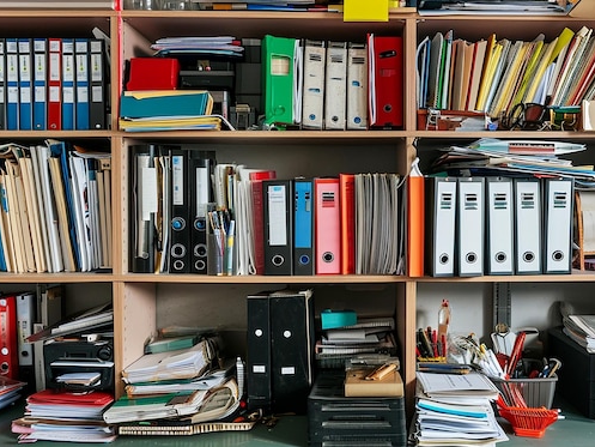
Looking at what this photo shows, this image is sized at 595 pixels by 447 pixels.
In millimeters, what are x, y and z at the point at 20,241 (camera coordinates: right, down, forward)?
(-892, 58, 1818)

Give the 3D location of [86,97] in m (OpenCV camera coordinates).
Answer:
(-0.67, -0.40, 1.77)

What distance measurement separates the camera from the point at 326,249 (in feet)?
5.61

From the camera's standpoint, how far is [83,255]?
1.79 meters

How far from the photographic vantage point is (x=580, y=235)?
1725 millimetres

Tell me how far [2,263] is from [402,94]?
1.41 meters

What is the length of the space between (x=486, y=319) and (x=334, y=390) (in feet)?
2.44

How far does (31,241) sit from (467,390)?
4.67 ft

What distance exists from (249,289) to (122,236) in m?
0.56

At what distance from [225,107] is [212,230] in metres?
0.40

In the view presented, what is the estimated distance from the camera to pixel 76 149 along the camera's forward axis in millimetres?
1799

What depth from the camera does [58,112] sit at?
1784mm

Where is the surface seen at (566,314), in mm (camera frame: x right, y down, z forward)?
(978, 330, 1940)

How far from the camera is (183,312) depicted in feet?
6.89

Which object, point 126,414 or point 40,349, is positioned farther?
point 40,349

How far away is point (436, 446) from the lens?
4.89ft

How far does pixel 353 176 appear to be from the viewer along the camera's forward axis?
170cm

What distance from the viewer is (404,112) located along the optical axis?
1.69m

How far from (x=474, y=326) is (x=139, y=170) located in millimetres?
1315
